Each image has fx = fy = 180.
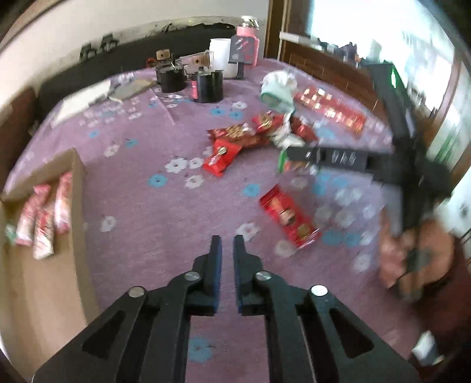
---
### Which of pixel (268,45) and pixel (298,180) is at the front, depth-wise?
pixel (298,180)

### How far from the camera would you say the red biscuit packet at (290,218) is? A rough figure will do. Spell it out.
one hundred sixty-three millimetres

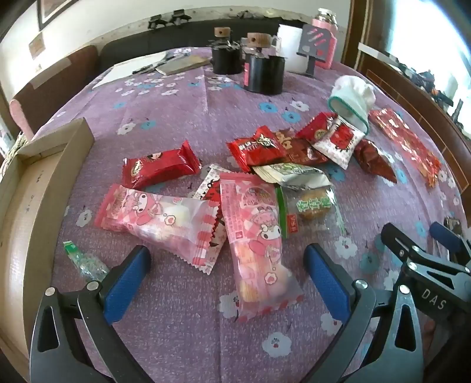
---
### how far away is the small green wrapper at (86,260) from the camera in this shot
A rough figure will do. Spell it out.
ninety-eight millimetres

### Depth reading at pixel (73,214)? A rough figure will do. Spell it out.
one hundred twenty-six millimetres

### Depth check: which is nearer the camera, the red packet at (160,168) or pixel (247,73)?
the red packet at (160,168)

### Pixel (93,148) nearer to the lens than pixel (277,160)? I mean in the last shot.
no

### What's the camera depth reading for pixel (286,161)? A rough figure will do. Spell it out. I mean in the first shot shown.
two hundred two millimetres

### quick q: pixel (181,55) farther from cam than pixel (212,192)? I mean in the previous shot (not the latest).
yes

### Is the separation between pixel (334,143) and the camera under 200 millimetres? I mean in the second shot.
yes

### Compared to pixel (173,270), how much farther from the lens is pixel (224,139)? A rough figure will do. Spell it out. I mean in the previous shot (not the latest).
seventy-seven millimetres

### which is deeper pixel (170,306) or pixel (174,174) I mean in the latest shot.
pixel (174,174)

